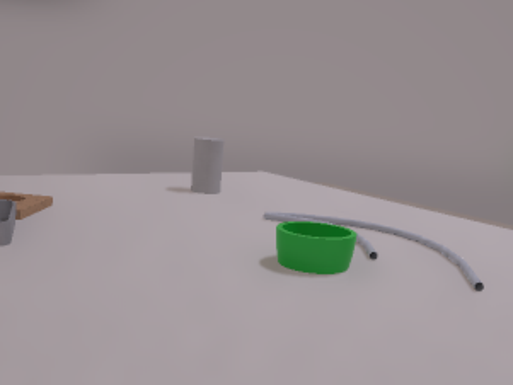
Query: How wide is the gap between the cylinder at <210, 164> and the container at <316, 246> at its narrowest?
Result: around 0.254 m
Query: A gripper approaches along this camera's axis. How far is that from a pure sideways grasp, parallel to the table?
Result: around 9 deg
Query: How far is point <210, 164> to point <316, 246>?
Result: around 0.308 m
